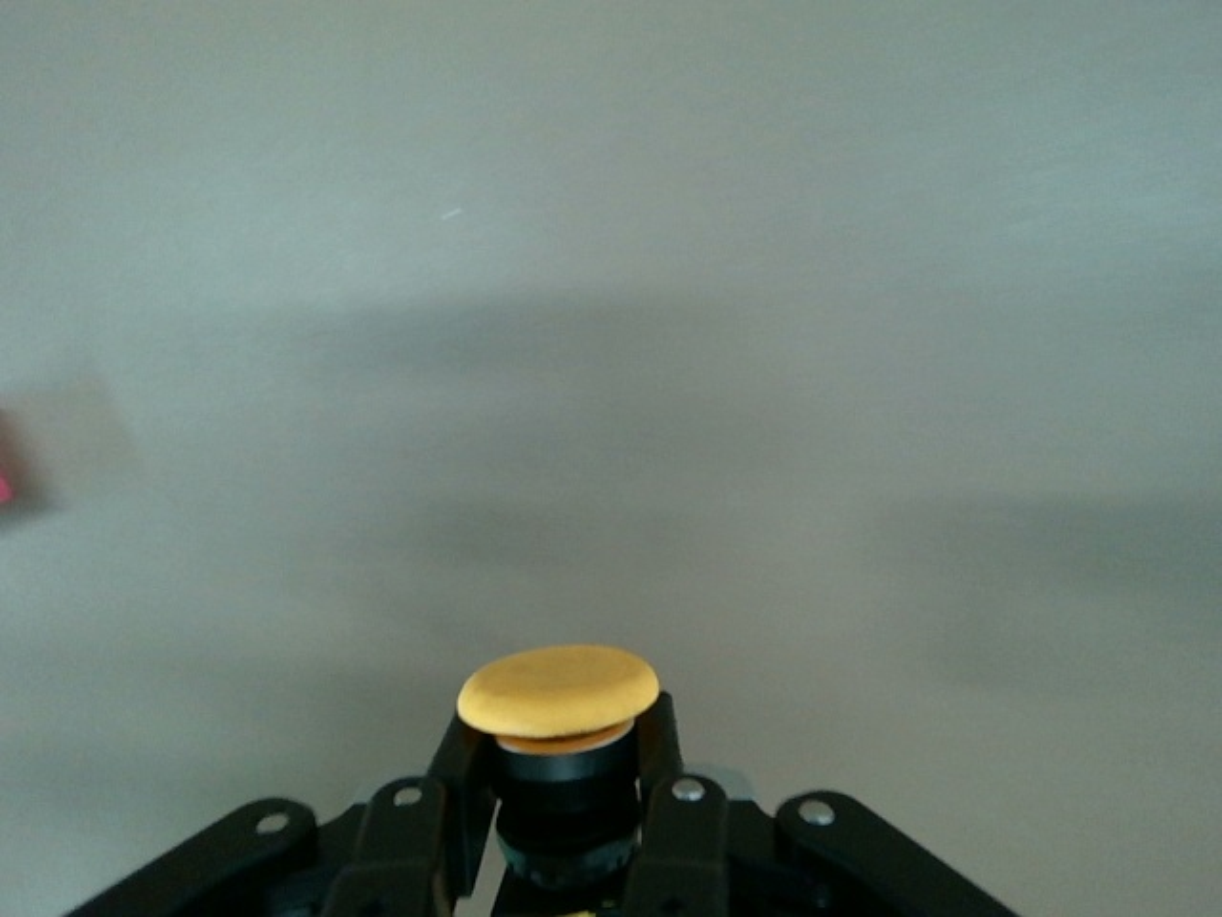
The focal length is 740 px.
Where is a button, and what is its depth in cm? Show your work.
Position in the image: (558, 707)
Edges: (458, 699), (660, 685)
Size in the image = √((660 - 458)² + (699 - 685)²) = 202 px
Physical size ≈ 4.0 cm
Distance = focal length × physical size / size in the image = 740 × 4.0 / 202 = 14.7 cm
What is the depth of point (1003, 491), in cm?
29.8
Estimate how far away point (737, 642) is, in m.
0.34
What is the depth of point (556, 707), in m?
0.14
